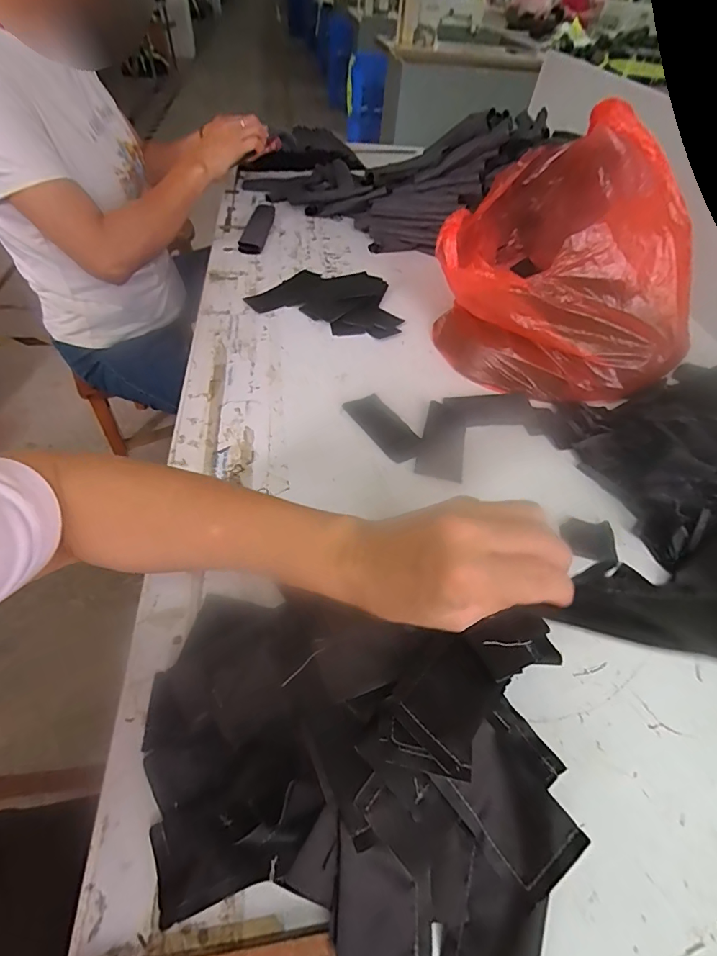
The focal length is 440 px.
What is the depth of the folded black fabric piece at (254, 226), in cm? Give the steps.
Endpoints: (268, 203), (246, 254)
Real size ≈ 11.4 cm
Size in pixels = √((268 − 246)² + (254 − 203)²) = 56 px
Depth = focal length × real size / size in pixels = 440 × 11.4 / 56 = 89.6 cm
